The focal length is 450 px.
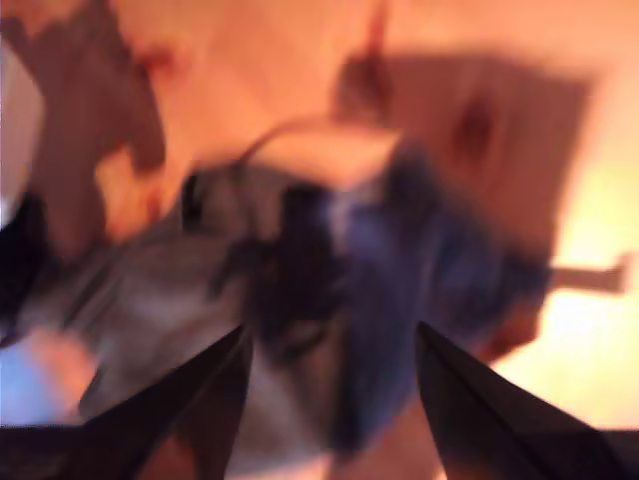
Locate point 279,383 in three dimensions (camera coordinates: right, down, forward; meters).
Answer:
(-0.026, 0.081, 0.256)

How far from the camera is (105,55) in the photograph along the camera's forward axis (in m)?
0.288

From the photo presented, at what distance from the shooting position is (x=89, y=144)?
0.297 m

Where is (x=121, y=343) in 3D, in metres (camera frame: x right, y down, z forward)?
(-0.130, 0.066, 0.291)

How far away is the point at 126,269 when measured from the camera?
28.6cm

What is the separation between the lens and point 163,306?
27.9 centimetres

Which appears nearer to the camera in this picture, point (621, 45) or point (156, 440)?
point (156, 440)

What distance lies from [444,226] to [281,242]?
0.088 meters

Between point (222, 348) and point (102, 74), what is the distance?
9.87 inches

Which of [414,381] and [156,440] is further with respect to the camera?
[414,381]

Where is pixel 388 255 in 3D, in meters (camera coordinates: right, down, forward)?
(0.032, 0.008, 0.230)

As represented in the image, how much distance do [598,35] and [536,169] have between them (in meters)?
0.060

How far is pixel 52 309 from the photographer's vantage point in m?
0.304

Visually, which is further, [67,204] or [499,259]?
[67,204]

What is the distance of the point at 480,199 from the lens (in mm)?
213

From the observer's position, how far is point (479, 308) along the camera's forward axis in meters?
0.216

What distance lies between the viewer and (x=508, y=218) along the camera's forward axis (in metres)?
0.210

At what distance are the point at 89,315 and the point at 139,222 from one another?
72mm

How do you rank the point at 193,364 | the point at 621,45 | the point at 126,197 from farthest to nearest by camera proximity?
the point at 126,197, the point at 621,45, the point at 193,364

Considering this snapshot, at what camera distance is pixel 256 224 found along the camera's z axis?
0.840ft

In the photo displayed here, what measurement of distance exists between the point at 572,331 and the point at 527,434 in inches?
5.87

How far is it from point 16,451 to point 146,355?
0.247 metres

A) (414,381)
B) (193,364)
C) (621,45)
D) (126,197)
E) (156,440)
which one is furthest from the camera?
(126,197)
